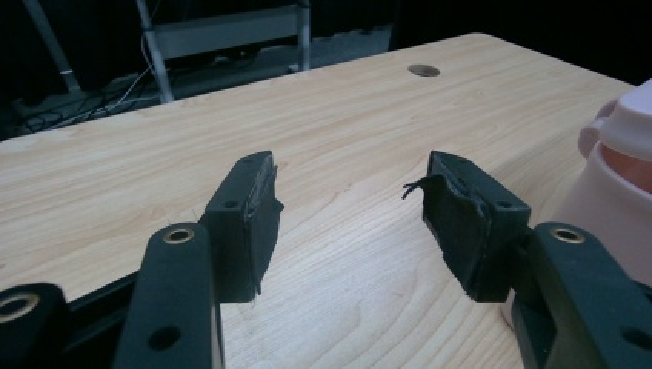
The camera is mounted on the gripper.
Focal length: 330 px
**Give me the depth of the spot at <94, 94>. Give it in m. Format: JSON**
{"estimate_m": 1.73}

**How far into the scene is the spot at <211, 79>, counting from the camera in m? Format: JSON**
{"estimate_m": 1.91}

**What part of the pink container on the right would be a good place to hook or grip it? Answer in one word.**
Handle

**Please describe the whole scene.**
Two dark gripper fingers with worn, torn pads are held open over a pale tabletop. A pink container is partly visible at the right edge, and there is a round disc set into the table near the far side. Behind the table are a metal frame, some cables and dark curtains or cloth.

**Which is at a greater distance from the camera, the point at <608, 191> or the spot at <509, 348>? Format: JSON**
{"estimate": "spot at <509, 348>"}

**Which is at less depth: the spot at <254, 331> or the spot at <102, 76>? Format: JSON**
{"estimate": "spot at <254, 331>"}

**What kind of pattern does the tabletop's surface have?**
Light wood grain

